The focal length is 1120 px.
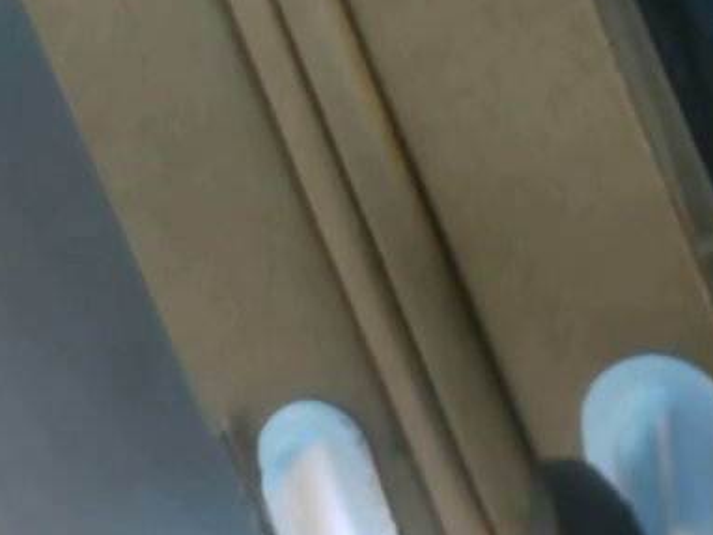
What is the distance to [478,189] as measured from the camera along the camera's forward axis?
13.8cm

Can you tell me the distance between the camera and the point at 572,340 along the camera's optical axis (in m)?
0.137

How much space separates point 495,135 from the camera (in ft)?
0.446

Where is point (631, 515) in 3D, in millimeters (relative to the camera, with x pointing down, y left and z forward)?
(22, -24, 100)

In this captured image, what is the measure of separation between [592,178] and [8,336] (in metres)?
0.090

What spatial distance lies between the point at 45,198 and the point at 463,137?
2.46 inches

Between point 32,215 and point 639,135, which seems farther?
point 32,215

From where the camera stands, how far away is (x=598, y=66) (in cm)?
13.1

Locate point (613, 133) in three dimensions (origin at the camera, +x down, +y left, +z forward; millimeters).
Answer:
(-15, -29, 132)

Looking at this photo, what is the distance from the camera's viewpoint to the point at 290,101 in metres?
0.143

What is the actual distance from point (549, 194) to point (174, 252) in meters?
0.052

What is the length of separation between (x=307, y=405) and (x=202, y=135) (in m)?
0.039

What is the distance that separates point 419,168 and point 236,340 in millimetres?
35

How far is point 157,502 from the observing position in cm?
16.4

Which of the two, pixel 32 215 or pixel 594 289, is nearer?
pixel 594 289

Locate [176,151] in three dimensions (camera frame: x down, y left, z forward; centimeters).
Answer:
(-1.6, 2.4, 15.1)

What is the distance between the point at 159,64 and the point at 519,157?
4.9 cm

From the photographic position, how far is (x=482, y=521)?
14.6 centimetres

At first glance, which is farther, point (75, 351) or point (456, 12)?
point (75, 351)

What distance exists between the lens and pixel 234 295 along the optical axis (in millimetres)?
152

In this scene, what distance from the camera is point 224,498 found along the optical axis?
0.523 feet
